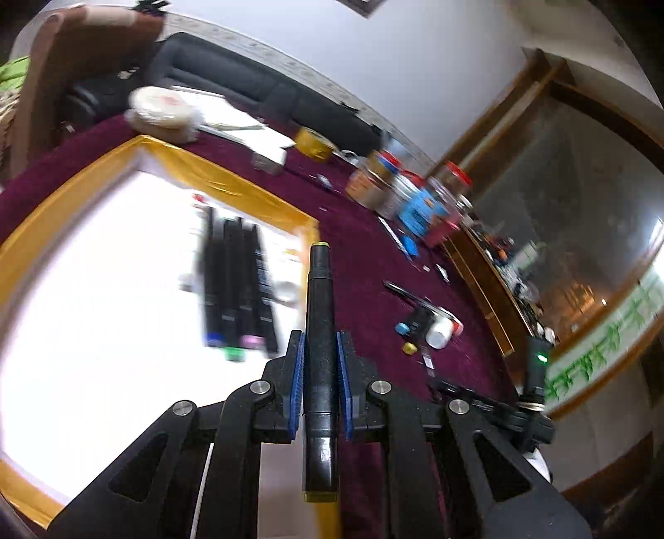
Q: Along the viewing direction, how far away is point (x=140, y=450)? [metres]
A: Close to 0.045 m.
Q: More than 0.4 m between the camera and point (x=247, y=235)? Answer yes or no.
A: No.
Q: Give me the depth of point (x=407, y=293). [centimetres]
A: 40.5 cm or so.
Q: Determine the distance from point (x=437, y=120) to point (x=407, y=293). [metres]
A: They're about 1.814 m apart.
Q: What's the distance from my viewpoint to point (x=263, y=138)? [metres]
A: Estimated at 0.491 m.
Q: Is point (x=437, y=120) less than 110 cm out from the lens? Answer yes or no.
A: No.
